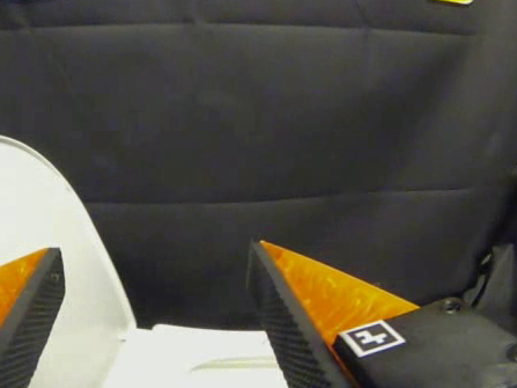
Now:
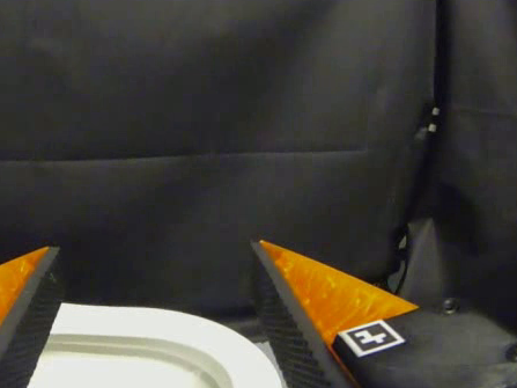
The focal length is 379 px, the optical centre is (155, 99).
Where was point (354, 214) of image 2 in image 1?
[454, 244]
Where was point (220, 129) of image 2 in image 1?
[365, 175]
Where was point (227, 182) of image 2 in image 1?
[363, 220]
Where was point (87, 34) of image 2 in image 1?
[257, 88]
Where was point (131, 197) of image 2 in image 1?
[282, 234]
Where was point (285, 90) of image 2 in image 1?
[419, 140]
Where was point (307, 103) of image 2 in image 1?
[435, 150]
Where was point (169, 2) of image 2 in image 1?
[331, 59]
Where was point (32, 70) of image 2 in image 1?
[203, 121]
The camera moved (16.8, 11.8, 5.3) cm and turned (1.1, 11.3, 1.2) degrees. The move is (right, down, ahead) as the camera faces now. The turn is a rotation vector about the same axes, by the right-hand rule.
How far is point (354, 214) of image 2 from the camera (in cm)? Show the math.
Match in image 1: (454, 244)
Lens distortion: too large to triangulate
Estimated depth ≈ 73.5 cm
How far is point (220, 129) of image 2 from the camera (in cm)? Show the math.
Match in image 1: (365, 175)
Lens distortion: too large to triangulate
Estimated depth ≈ 67.9 cm
